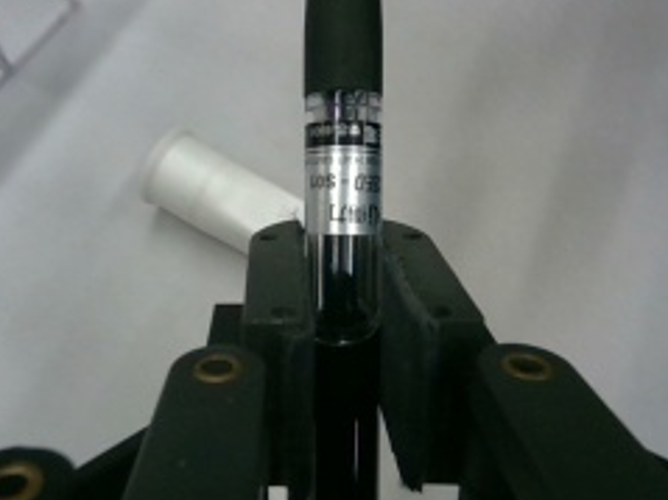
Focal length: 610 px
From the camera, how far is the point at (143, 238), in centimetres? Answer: ~19.2 centimetres
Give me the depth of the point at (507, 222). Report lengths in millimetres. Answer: ~207 millimetres
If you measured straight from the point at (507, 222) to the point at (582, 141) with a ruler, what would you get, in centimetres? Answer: ~4.5 centimetres
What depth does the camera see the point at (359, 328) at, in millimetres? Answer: ~90 millimetres
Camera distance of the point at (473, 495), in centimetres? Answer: ~7.5 centimetres
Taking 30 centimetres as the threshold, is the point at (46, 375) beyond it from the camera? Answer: No
